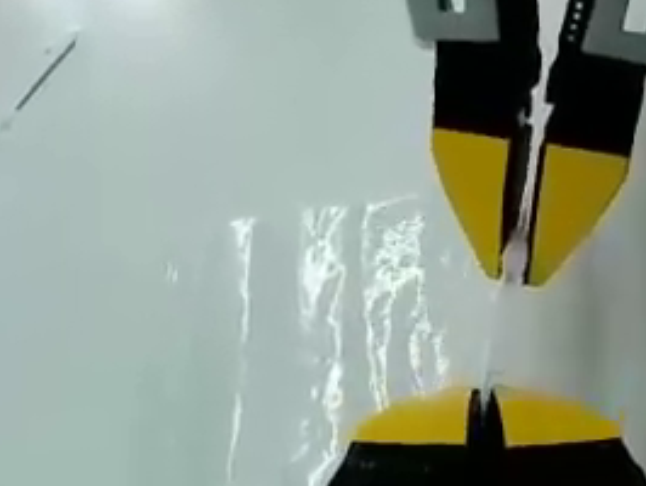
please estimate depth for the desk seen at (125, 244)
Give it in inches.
11.8
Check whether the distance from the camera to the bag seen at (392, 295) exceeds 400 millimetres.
no
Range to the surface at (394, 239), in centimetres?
24.9
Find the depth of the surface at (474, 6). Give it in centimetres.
10.8
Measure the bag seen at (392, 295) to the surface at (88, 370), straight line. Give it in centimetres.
17.1
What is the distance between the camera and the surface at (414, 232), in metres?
0.248
